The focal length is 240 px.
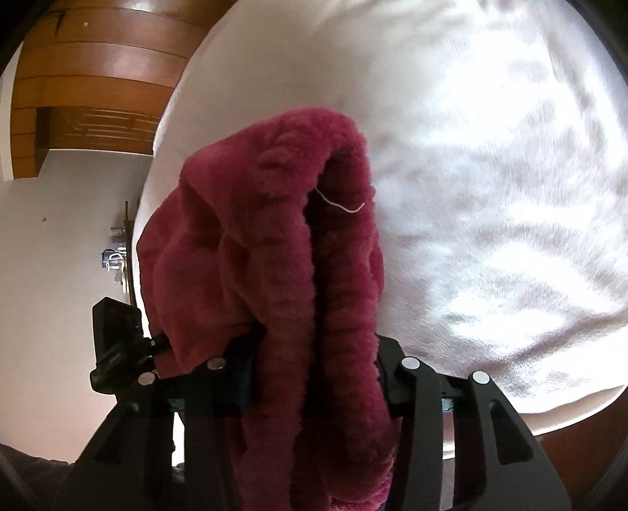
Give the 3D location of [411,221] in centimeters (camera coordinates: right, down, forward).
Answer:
(5.3, -2.0, 11.9)

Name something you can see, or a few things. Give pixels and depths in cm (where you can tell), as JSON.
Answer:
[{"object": "white bed cover", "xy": [490, 177], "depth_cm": 8.8}, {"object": "pants", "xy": [274, 256], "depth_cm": 7.5}, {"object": "loose white thread", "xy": [341, 206]}]

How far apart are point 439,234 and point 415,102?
7.4 cm

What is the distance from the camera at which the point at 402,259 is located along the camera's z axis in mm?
123

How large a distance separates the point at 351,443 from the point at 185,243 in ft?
0.373

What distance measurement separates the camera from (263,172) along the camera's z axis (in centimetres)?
7.4

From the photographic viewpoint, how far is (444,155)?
10.1 cm

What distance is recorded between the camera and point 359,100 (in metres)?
0.128

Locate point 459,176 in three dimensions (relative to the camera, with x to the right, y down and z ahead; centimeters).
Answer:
(7.3, -4.1, 9.9)

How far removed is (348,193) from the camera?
0.085 meters

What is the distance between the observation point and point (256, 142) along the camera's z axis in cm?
8.3

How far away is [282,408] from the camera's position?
70mm

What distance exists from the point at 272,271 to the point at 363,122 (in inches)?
4.33

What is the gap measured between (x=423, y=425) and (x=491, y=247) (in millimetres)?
87

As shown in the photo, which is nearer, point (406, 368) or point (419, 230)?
point (406, 368)

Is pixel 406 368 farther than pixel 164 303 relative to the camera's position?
No

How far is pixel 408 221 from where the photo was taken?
0.393 feet
